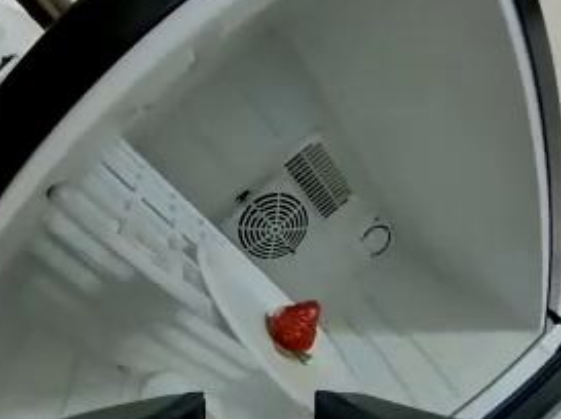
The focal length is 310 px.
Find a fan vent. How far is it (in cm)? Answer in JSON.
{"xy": [274, 224], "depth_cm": 33.8}
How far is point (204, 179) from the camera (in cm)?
30.5
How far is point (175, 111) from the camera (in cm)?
26.8
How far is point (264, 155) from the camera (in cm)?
30.9
